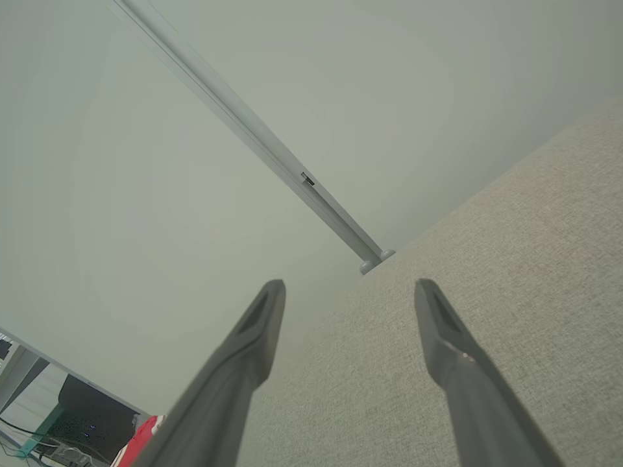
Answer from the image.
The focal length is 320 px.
Pixel column 273, row 246 sits deeper in the scene than pixel column 291, row 54, by 185 millimeters.
Between pixel column 143, row 309 and pixel column 405, row 133, the one more in the foreground is pixel column 405, row 133.
From the viewpoint of this photo, pixel column 15, row 141 is 766 millimeters away.
Pixel column 525, row 290 is at a depth of 215 millimeters.
Along the camera's viewing axis, pixel column 52, row 443 is 1537 millimeters out.
